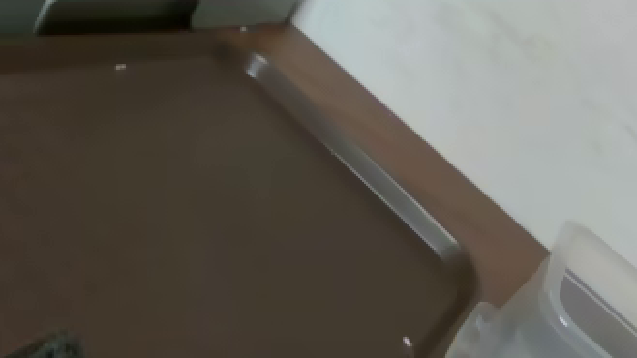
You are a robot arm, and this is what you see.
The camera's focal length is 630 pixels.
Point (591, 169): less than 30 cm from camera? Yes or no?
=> no
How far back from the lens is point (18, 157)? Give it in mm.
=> ~329 mm
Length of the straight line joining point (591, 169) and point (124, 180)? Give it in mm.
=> ~417 mm
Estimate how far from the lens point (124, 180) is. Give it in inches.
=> ~14.1 in
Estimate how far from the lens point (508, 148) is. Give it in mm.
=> ~599 mm
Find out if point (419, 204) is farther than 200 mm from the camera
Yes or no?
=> yes
